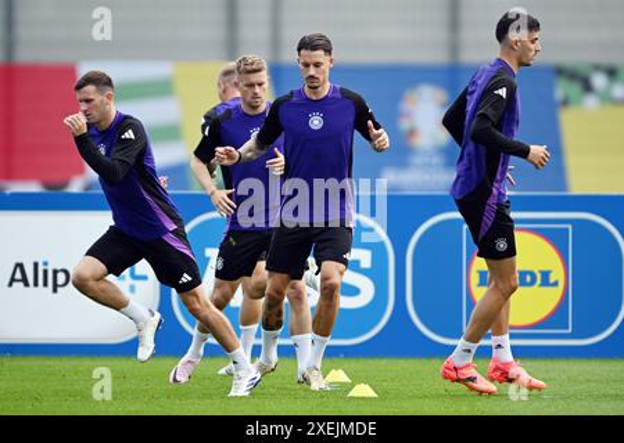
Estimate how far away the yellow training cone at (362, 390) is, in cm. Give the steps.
Opposite edges: (347, 394), (377, 395)
Real span ~ 19.7 cm
Span in the image = sqrt((377 - 347)**2 + (395 - 394)**2) = 30 px
Focal length ~ 2930 px
Distance = focal length * real span / span in the image = 2930 * 19.7 / 30 = 1924.0 cm
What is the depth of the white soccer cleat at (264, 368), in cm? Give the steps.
Opposite edges: (254, 366), (277, 366)
Real span ~ 16.8 cm
Span in the image = 277 - 254 = 23 px
Distance = focal length * real span / span in the image = 2930 * 16.8 / 23 = 2140.2 cm
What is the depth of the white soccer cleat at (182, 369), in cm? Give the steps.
Opposite edges: (190, 358), (174, 383)
Real span ~ 21.6 cm
Span in the image = sqrt((190 - 174)**2 + (383 - 358)**2) = 30 px
Distance = focal length * real span / span in the image = 2930 * 21.6 / 30 = 2109.6 cm
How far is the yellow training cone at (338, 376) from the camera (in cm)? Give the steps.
Opposite edges: (325, 379), (350, 379)
Real span ~ 18.5 cm
Span in the image = 350 - 325 = 25 px
Distance = focal length * real span / span in the image = 2930 * 18.5 / 25 = 2168.2 cm
